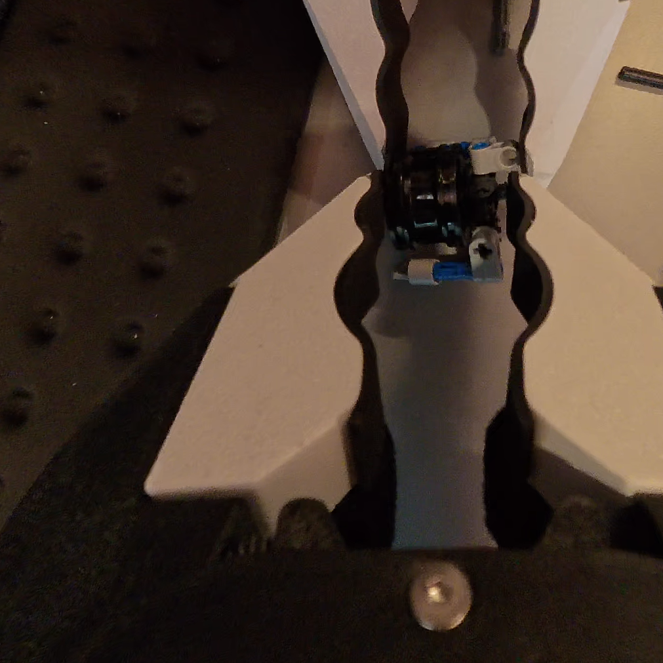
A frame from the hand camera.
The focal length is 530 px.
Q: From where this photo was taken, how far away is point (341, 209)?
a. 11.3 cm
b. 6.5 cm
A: a.
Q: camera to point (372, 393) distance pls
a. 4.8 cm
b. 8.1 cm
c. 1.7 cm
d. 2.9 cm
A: b.
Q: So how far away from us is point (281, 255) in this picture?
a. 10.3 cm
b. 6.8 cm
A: a.
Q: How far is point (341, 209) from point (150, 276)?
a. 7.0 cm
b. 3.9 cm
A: a.
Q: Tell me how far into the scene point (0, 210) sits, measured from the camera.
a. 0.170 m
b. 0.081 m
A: a.
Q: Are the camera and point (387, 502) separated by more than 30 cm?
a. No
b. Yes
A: a.
